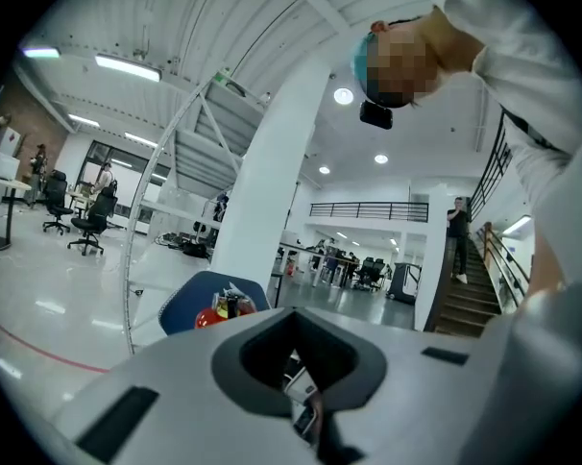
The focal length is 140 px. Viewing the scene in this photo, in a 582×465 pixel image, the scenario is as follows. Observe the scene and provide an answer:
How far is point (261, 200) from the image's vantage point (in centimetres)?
66.0

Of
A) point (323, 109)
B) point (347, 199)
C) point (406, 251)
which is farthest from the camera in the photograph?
point (347, 199)

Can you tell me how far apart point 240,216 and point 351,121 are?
5212 mm

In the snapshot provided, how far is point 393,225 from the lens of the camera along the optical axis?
4.778m

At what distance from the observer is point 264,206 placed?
0.670 meters

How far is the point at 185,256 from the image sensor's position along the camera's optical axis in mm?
1198

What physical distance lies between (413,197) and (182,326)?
667.0cm

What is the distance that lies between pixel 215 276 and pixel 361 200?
21.502 feet

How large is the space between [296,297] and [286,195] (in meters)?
1.806

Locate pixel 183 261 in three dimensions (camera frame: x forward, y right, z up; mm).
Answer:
(1053, -905, -243)

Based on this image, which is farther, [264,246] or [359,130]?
[359,130]

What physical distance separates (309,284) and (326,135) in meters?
5.120

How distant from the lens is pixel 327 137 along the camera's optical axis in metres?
4.782

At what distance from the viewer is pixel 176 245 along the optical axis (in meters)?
1.352

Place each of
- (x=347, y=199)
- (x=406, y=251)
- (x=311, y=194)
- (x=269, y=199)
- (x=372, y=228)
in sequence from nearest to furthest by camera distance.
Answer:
(x=269, y=199)
(x=406, y=251)
(x=372, y=228)
(x=347, y=199)
(x=311, y=194)

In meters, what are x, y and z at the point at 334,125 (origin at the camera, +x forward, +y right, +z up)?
(4.161, 1.462, 3.665)

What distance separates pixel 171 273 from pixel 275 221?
0.768 metres

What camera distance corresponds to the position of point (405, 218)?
176.61 inches

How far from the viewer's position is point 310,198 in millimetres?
7621

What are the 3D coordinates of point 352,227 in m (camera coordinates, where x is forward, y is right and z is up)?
(5.968, 2.690, 0.237)

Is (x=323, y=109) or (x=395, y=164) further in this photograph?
(x=395, y=164)

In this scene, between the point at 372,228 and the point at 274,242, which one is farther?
the point at 372,228

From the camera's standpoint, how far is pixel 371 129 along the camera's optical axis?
149.81 inches
